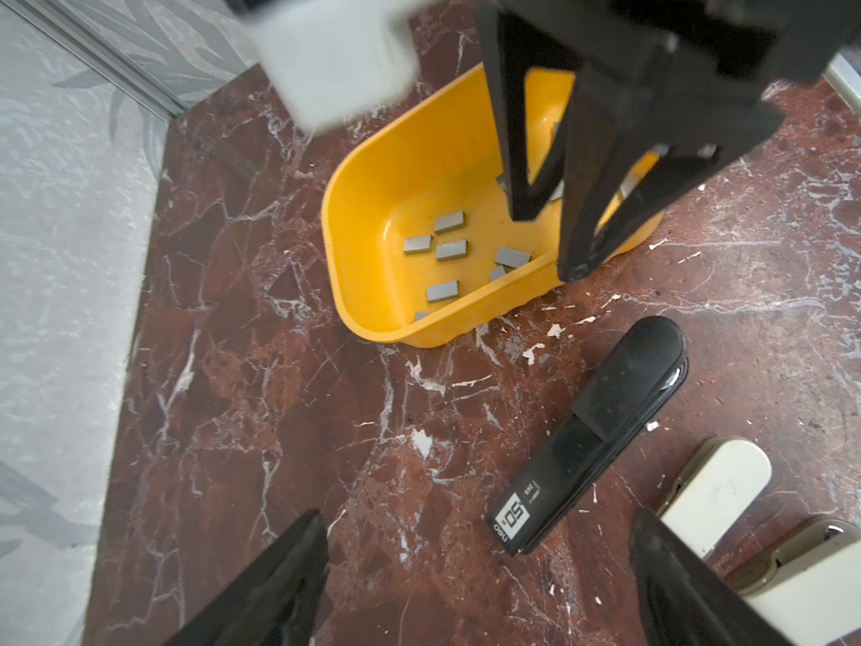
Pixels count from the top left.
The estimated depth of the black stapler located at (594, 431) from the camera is 7 in.
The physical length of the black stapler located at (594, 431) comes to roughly 6 in.
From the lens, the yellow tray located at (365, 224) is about 12 in away.
